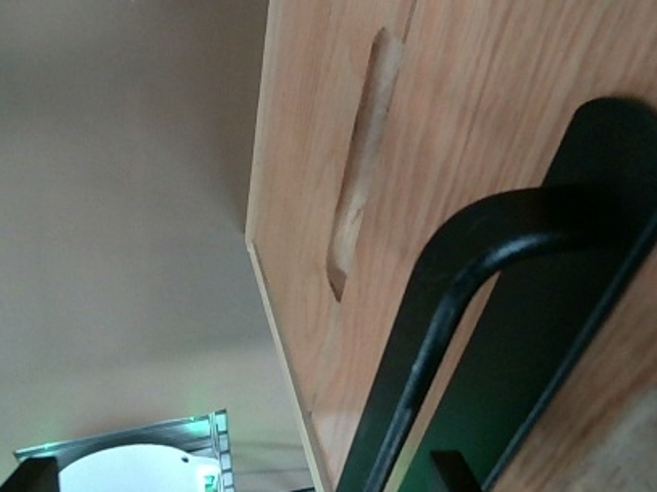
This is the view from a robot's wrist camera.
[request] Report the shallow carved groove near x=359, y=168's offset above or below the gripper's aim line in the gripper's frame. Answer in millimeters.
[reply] 62 mm up.
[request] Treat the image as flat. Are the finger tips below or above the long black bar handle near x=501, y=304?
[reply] Below.
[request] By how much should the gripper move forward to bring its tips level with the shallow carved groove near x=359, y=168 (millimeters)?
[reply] ~109 mm.
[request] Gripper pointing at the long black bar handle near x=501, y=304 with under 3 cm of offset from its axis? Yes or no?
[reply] No.
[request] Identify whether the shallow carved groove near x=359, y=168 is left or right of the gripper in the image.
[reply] Right.
